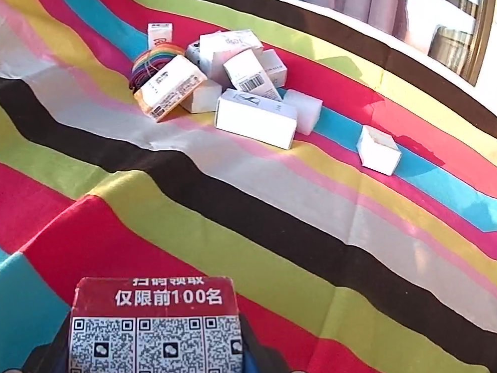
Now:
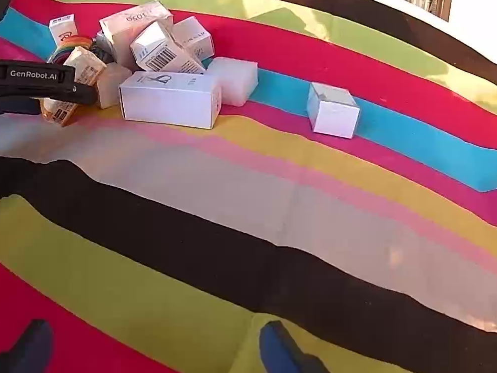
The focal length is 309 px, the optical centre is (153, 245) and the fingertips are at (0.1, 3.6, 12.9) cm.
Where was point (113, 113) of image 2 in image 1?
[204, 119]
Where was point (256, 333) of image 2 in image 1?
[339, 299]
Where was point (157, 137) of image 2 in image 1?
[246, 148]
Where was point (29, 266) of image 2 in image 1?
[153, 230]
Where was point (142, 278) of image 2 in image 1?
[253, 251]
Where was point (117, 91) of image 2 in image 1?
[215, 102]
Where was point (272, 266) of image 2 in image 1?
[344, 257]
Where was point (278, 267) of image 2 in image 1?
[348, 258]
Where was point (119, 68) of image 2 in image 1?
[210, 81]
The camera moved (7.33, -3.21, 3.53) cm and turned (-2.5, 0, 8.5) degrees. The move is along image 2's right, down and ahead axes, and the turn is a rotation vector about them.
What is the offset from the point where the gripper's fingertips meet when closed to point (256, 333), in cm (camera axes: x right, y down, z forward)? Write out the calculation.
Match in image 1: (339, 299)
Lens distortion: too large to triangulate
Depth by eye ≈ 13.8 cm
Right of the camera ≈ 4.9 cm
Down from the camera ≈ 4.2 cm
From the fingertips = (right, down, depth) - fingertips = (4.9, 4.2, 13.8) - (0.1, 3.6, 12.9) = (4.8, 0.6, 0.9) cm
Would closing now pinch that exact spot? maybe
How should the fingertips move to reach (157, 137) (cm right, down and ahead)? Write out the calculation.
Match in image 1: (246, 148)
Lens distortion: too large to triangulate
Depth by eye ≈ 24.7 cm
Right of the camera ≈ 0.3 cm
Down from the camera ≈ -9.0 cm
From the fingertips = (right, down, depth) - fingertips = (0.3, -9.0, 24.7) - (0.1, 3.6, 12.9) = (0.2, -12.6, 11.8) cm
Would closing now pinch that exact spot? no
